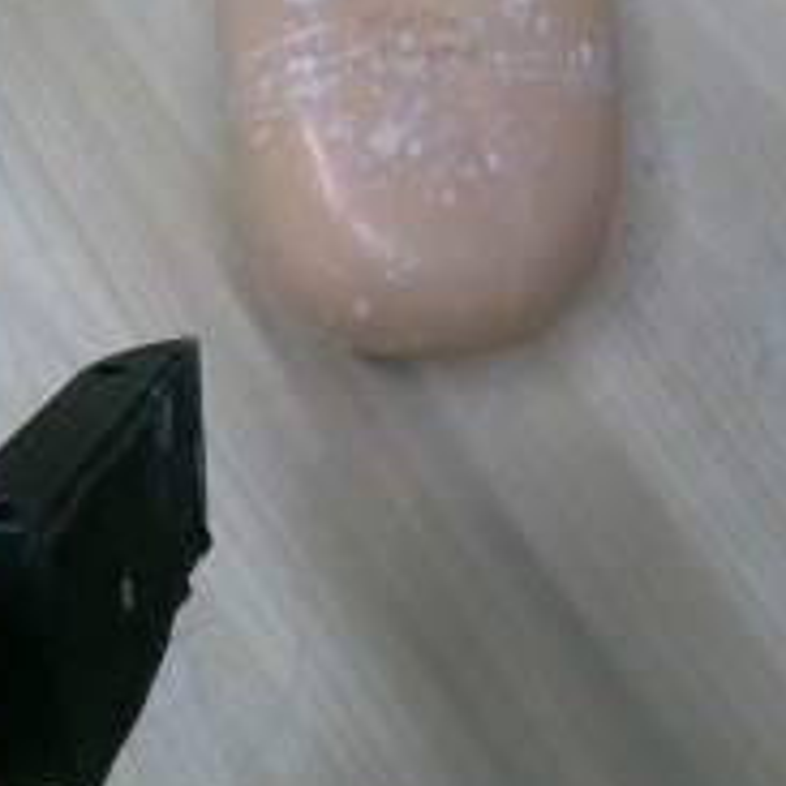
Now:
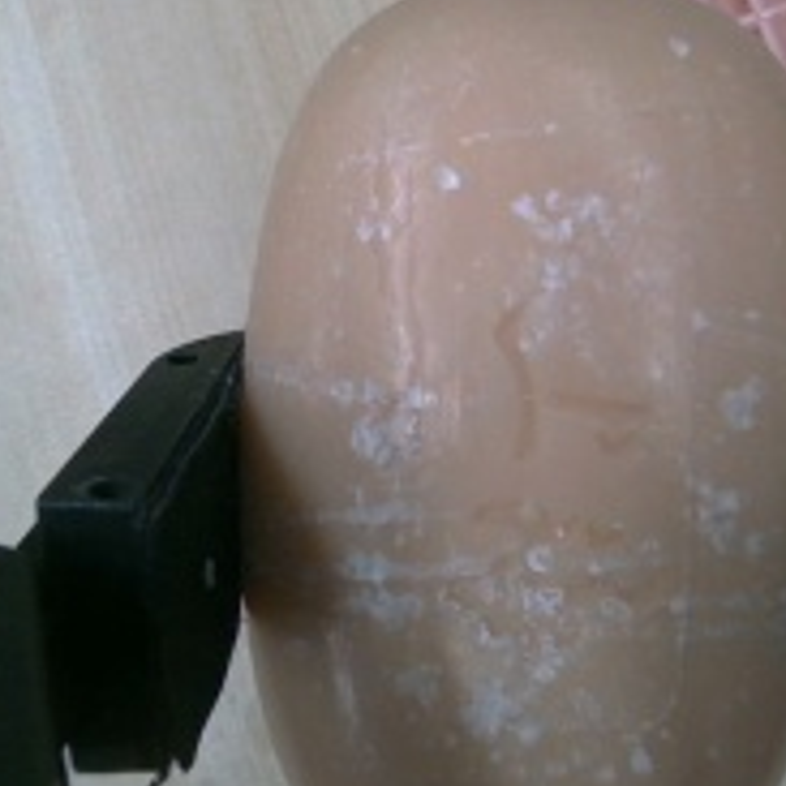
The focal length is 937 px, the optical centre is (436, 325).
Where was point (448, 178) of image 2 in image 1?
moved
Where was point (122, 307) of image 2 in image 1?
out of view
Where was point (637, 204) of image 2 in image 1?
moved
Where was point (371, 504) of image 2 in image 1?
moved
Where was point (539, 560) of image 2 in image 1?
moved
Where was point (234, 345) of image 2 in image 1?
on the gripper
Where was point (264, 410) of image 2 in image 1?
moved
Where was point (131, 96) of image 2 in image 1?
out of view
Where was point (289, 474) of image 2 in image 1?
moved
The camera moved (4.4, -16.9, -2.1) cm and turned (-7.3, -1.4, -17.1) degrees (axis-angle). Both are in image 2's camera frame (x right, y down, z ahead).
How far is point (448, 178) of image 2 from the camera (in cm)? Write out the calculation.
In image 1: it moved, so can't triangulate
Depth by eye ≈ 7.3 cm
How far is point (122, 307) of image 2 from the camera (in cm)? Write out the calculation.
In image 1: out of view, so can't triangulate
Depth by eye ≈ 17.7 cm
